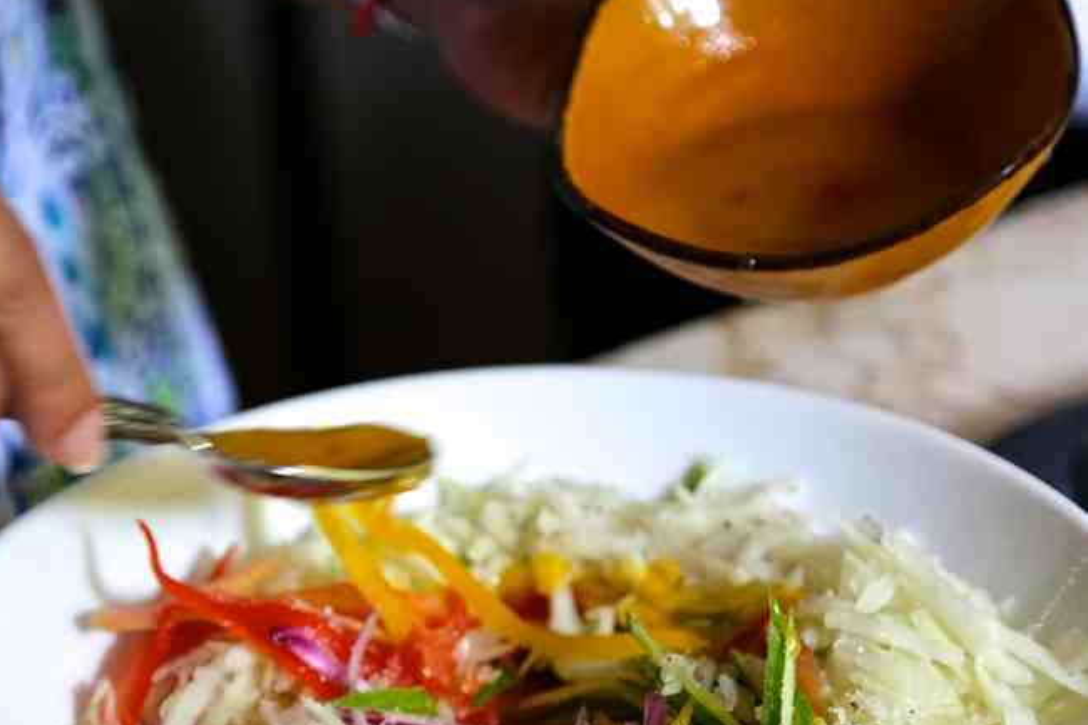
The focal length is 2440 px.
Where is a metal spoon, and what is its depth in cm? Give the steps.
Location: (285, 454)
Endpoints: (104, 427), (429, 471)
Size in pixels = √((429 - 104)² + (471 - 427)²) = 328 px
Real size ≈ 8.3 cm
Distance = focal length × real size / size in pixels = 2440 × 8.3 / 328 = 61.7 cm
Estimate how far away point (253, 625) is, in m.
0.60
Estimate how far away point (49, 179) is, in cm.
80.8
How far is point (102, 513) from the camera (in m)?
0.63
